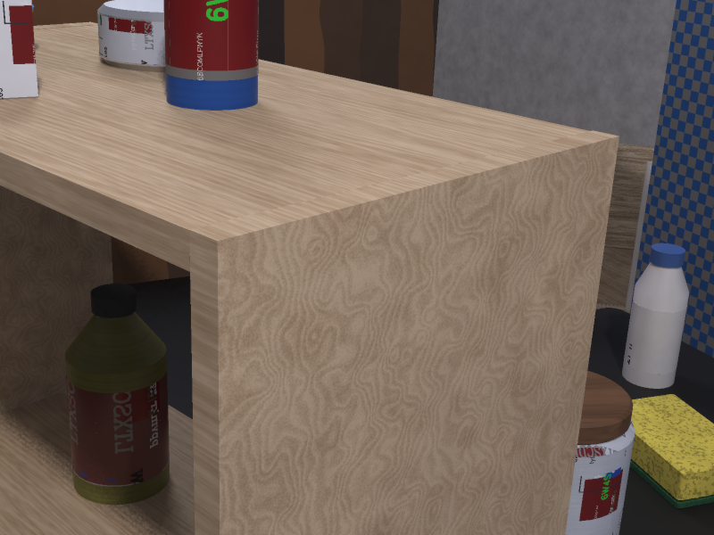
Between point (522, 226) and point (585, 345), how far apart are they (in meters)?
0.105

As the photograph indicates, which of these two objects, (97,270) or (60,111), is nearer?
(60,111)

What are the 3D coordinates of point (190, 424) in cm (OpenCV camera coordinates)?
(-13.4, 12.7, 81.1)

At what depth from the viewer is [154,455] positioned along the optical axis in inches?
27.80

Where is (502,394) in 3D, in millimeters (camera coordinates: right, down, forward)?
(69, 60, 478)

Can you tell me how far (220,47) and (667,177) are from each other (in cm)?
104.5

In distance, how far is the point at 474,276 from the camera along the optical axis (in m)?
0.433

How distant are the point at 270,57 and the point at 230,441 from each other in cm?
90.4

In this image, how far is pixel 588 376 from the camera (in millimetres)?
662

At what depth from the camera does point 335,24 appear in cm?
122.2

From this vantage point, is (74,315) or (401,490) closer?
(401,490)

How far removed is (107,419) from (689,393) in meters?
0.537

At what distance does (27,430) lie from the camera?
793mm

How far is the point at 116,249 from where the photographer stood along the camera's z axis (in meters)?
1.193

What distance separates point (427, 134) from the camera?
1.569ft

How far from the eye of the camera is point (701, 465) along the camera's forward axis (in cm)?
75.0

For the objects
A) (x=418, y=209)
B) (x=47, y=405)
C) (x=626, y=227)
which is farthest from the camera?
(x=626, y=227)
